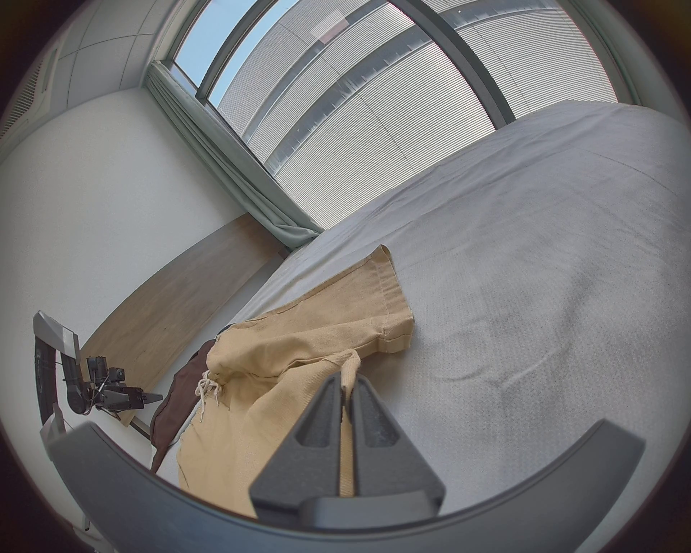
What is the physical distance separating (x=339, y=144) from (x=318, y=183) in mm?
278

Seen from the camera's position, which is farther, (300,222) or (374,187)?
(300,222)

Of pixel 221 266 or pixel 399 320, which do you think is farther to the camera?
pixel 221 266

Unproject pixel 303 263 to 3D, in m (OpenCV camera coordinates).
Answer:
(-0.171, -0.056, 0.762)

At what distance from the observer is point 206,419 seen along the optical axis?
0.231m

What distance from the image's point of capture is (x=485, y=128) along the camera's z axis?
66.8 centimetres

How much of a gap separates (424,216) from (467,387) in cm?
30.8

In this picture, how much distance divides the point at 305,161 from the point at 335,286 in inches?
41.89

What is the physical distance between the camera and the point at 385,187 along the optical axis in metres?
1.030

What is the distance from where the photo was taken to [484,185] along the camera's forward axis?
0.254 metres

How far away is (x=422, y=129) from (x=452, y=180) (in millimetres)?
695

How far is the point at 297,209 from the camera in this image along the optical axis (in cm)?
118.8

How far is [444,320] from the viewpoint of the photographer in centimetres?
13.4

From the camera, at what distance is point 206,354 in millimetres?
460

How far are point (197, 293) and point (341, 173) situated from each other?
1.078 m

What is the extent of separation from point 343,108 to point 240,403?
4.164 ft

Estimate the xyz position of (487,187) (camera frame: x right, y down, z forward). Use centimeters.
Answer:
(23.5, -14.7, 24.2)

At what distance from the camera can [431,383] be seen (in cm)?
10.3

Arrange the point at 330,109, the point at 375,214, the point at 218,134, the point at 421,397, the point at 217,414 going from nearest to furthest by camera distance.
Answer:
the point at 421,397 → the point at 217,414 → the point at 375,214 → the point at 330,109 → the point at 218,134

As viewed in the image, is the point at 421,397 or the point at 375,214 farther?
the point at 375,214

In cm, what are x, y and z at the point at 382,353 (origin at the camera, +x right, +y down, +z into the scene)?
(3.2, 6.5, 15.0)

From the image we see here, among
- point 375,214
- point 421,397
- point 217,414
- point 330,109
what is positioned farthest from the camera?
point 330,109

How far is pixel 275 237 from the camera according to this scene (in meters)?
1.382
